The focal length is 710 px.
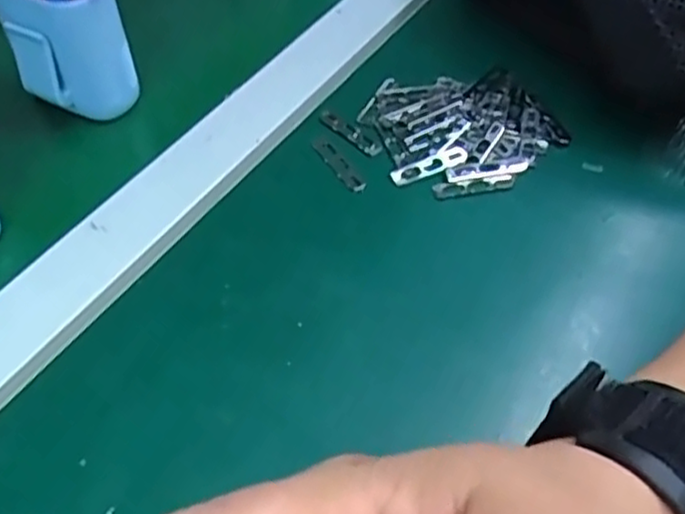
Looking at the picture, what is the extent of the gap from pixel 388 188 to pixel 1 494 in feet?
0.726

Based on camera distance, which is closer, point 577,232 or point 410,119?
point 577,232

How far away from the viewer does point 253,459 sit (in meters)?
0.271

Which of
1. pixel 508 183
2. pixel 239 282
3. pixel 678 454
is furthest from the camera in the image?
pixel 508 183

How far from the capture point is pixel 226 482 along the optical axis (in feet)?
0.872

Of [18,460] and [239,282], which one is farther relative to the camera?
[239,282]

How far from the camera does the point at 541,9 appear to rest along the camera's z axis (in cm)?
41.9

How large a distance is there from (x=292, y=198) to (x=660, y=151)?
0.685 ft

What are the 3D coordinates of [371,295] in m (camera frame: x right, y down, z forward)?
(0.013, 0.018, 0.328)

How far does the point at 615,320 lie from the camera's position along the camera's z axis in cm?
32.0

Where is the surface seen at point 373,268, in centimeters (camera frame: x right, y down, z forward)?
(1.5, 0.5, 33.7)

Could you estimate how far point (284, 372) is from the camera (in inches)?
11.72

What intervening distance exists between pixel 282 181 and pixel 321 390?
12.5 centimetres

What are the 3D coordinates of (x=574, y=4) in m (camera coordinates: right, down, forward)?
(0.128, -0.139, 0.388)

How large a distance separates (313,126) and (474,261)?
0.401 ft

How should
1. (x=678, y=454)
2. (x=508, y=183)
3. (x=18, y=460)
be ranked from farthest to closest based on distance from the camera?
(x=508, y=183), (x=18, y=460), (x=678, y=454)

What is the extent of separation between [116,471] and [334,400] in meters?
0.089

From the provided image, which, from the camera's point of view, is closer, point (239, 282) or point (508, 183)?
point (239, 282)

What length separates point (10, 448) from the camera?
276mm

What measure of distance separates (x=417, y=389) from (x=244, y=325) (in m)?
0.080

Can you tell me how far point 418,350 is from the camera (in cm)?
30.8

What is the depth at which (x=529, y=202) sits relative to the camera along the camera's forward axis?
0.362m

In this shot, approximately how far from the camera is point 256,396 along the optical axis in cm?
28.9
